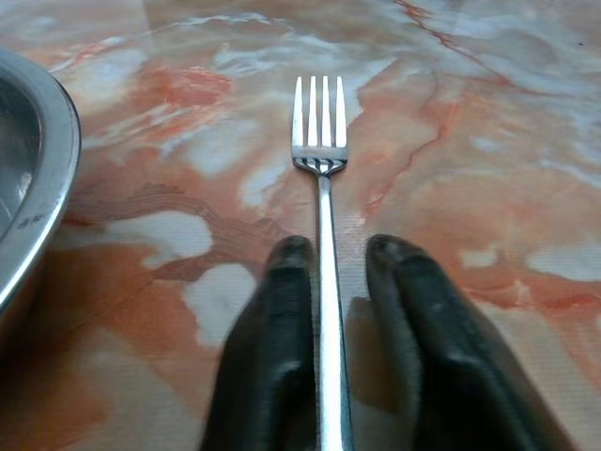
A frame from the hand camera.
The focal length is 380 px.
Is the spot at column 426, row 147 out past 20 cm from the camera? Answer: no
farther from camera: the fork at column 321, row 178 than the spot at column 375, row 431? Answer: yes
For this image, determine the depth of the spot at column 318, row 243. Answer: Measured from the camera, the spot at column 318, row 243 is 12.6 cm away.
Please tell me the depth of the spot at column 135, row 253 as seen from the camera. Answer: The camera depth at the spot at column 135, row 253 is 12.4 cm.
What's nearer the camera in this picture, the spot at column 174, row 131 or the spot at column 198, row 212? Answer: In the depth comparison of the spot at column 174, row 131 and the spot at column 198, row 212, the closer one is the spot at column 198, row 212.
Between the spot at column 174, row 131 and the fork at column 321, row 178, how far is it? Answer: Straight-line distance, the fork at column 321, row 178 to the spot at column 174, row 131: 7.4 cm.
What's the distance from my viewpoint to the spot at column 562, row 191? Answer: In this image, the depth of the spot at column 562, row 191 is roughly 15.3 cm.
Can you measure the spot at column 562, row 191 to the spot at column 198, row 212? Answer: As the crow flies, the spot at column 562, row 191 to the spot at column 198, row 212 is 14.5 cm.
